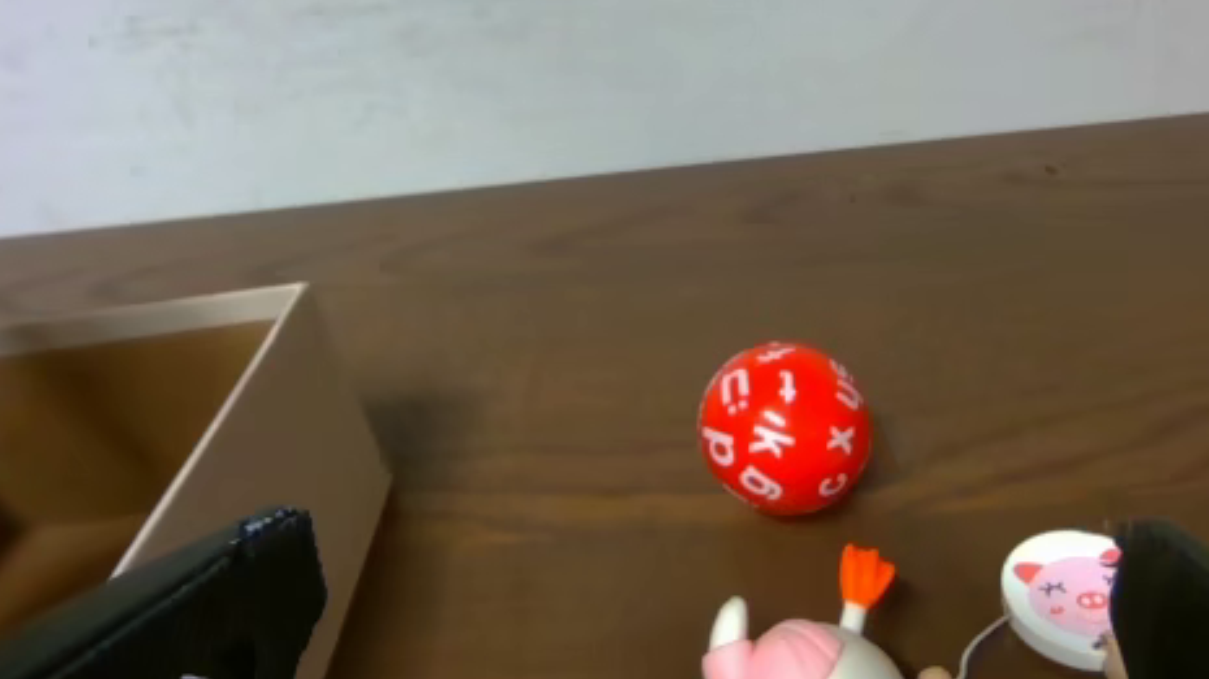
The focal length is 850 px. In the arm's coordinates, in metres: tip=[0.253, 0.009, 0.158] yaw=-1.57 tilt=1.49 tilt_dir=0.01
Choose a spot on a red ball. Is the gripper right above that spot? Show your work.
Red ball: at (783, 414)
Going straight down, the gripper lands: below the picture
Gap right in the picture ≈ 0.007 m
Gap up in the picture ≈ 0.159 m
Picture right, in the arm's axes = (cos(yaw), sin(yaw)) = (cos(-1.57), sin(-1.57)) = (0.001, -1.000)
Picture up, in the arm's axes = (-sin(yaw), cos(yaw)) = (1.000, 0.001)
Move = gap right × picture right + gap up × picture up = 0.007 × (0.001, -1.000) + 0.159 × (1.000, 0.001) = (0.159, -0.007) m
New position = tip + move = (0.253, 0.009) + (0.159, -0.007) = (0.412, 0.002) m
Distance to move = √(0.159² + (-0.007)²) = 0.159 m
Lined up (within 0.02 m)? 0.159 ≥ 0.02, so no
